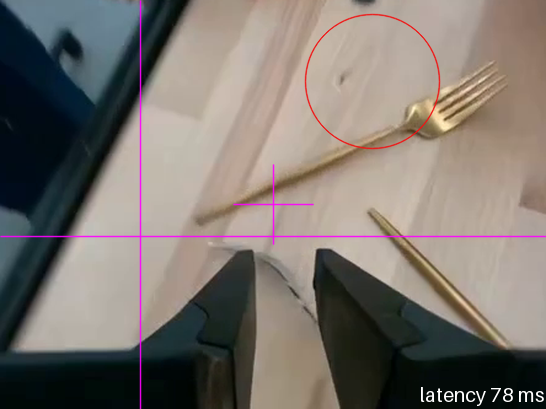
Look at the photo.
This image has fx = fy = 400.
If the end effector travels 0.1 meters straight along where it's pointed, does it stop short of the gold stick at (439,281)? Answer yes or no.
no

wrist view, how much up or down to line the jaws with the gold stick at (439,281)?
down: 0.049 meters

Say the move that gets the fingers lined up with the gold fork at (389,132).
right: 0.075 meters, up: 0.018 meters

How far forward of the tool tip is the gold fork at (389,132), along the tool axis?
about 0.133 meters

